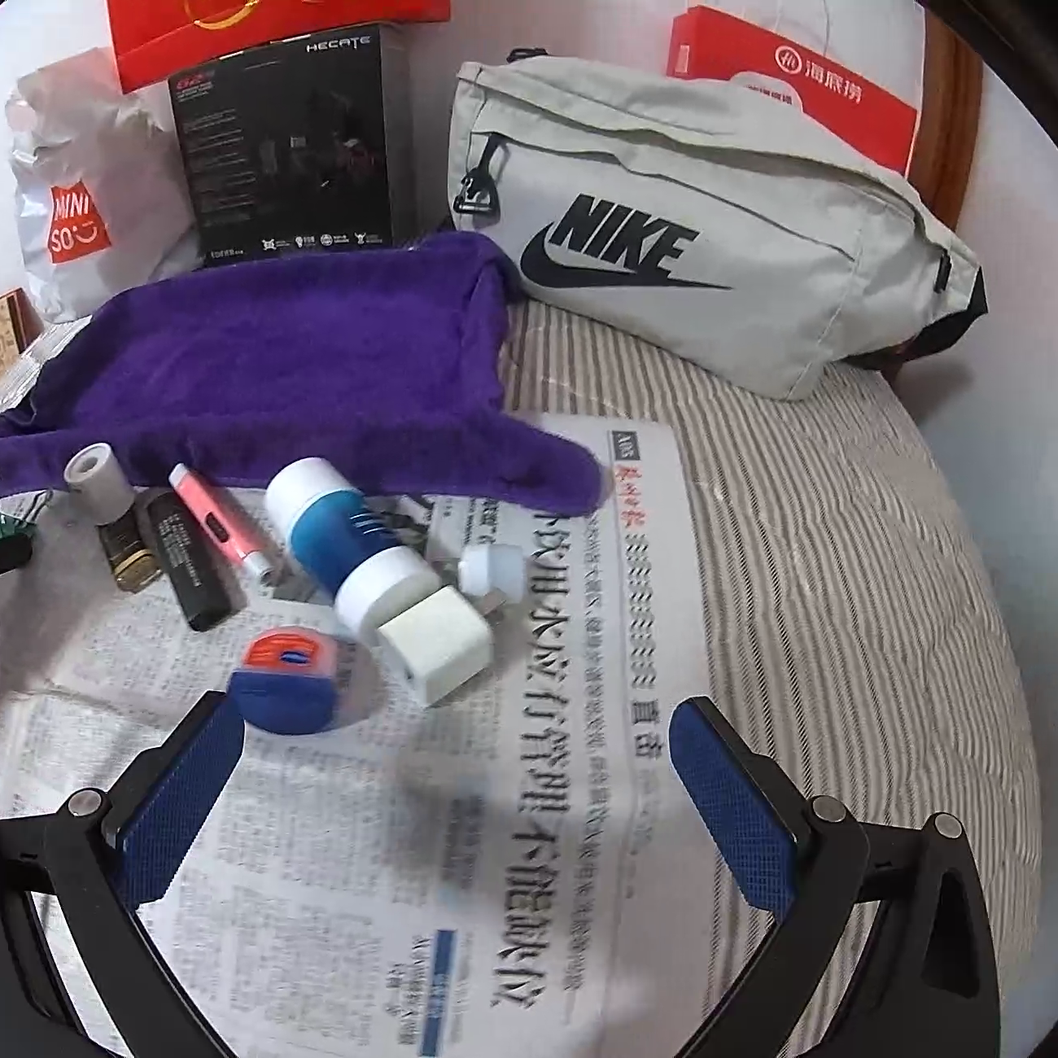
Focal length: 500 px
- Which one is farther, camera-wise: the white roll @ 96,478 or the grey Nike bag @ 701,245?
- the grey Nike bag
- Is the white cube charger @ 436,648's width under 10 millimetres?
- no
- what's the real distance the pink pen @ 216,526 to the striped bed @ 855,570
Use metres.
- 0.309 metres
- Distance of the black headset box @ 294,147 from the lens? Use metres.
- 0.319 metres
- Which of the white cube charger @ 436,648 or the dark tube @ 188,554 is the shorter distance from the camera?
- the white cube charger
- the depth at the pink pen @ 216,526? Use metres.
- 0.198 metres
